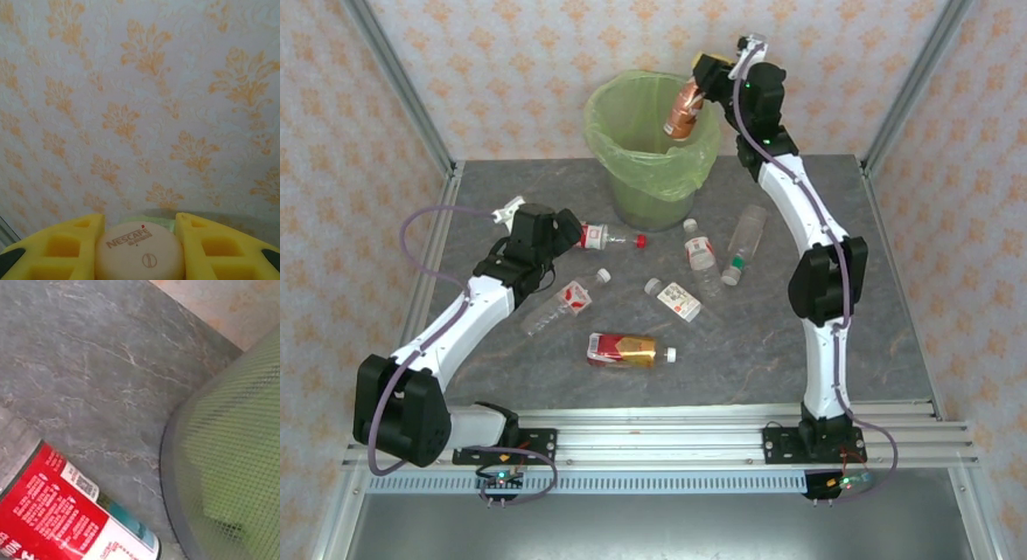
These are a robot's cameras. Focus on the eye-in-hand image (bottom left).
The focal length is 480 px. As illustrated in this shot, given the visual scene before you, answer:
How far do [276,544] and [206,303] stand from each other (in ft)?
0.877

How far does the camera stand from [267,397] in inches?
12.73

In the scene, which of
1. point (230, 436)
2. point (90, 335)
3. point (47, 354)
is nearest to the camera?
point (230, 436)

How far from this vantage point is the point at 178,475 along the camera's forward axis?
35.6cm

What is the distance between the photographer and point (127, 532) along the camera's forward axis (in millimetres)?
260

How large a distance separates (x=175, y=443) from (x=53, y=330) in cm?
12.9

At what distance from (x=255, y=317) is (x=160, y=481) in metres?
0.207

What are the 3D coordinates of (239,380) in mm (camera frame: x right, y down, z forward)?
(66, -26, 359)

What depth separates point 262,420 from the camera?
318mm

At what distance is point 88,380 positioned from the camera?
1.231 feet

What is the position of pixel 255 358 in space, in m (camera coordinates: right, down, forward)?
(0.076, -0.041, 0.358)

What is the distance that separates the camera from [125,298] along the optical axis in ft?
1.462

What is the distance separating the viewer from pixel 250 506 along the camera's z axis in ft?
1.022

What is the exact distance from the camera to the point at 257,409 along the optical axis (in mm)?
325

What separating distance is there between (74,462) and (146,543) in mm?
93

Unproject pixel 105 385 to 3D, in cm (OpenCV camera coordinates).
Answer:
(-2.8, -2.7, 38.4)

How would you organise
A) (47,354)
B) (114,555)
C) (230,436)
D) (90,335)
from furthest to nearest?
(90,335) → (47,354) → (230,436) → (114,555)

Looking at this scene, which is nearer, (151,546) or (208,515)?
(151,546)

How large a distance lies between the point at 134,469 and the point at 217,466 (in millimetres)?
63

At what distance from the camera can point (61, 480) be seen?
0.819ft

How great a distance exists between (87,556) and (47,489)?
4.0 cm

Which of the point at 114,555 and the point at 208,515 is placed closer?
the point at 114,555

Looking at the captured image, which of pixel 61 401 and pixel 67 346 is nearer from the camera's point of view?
pixel 61 401
